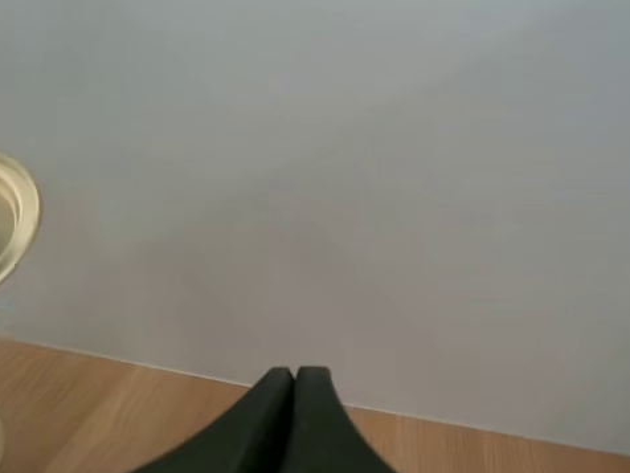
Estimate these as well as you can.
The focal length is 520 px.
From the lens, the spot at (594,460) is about 46 centimeters away.
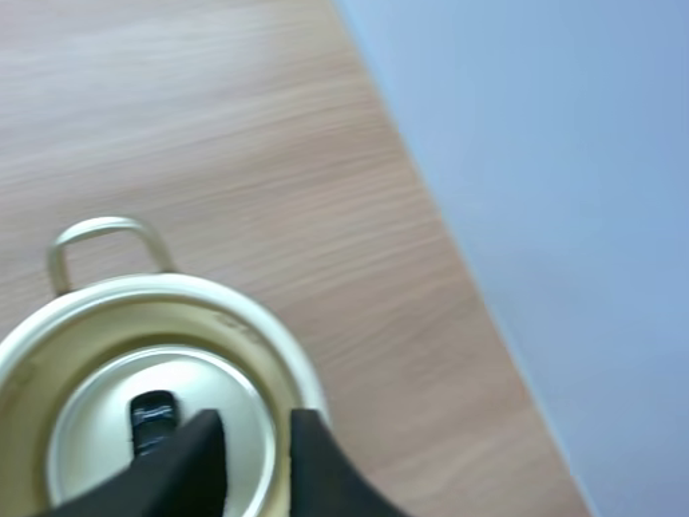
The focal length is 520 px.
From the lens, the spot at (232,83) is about 39 centimeters away.
